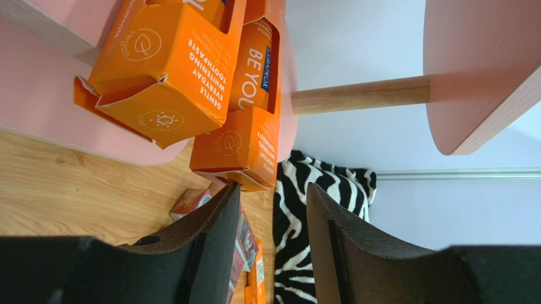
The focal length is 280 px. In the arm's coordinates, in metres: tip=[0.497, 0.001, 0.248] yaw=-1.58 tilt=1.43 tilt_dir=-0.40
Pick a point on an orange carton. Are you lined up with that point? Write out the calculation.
Orange carton: at (157, 87)
Spot straight below the gripper: (14, 202)
Offset right in the picture ≈ -0.078 m (as if seen from straight overhead; perspective puts the point's pixel right of the landing spot)
Offset up in the picture ≈ 0.021 m
Picture right, in the arm's axes = (cos(yaw), sin(yaw)) = (cos(-1.58), sin(-1.58)) = (-0.009, -1.000)
Picture up, in the arm's axes = (-sin(yaw), cos(yaw)) = (1.000, -0.009)
Move = offset right · picture right + offset up · picture up = -0.078 · (-0.009, -1.000) + 0.021 · (1.000, -0.009) = (0.022, 0.078) m
Target = tip + move = (0.497, 0.001) + (0.022, 0.078) = (0.519, 0.079) m
Distance to move = √(0.022² + 0.078²) = 0.081 m
Lined up (within 0.02 m)? 0.081 ≥ 0.02, so no
